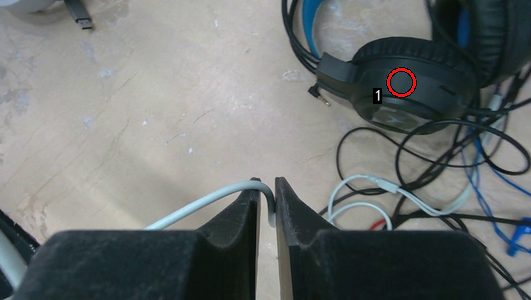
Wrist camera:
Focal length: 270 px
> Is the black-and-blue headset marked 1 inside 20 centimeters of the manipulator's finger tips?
yep
